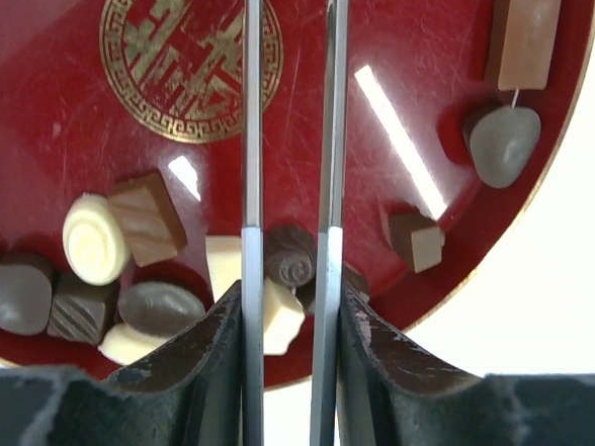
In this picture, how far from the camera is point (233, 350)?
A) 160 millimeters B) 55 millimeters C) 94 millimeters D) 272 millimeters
C
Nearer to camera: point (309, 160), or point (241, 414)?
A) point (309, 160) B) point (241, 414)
B
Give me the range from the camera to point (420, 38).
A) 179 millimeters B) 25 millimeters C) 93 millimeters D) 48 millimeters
A
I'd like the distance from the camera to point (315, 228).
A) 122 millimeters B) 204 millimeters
B
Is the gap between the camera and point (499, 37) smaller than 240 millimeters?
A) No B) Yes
B
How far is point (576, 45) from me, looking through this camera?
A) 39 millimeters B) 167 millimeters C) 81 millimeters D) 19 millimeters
B
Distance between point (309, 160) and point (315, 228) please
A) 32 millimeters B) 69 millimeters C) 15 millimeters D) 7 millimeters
A
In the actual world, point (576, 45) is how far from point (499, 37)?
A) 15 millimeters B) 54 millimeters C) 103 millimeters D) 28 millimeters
D
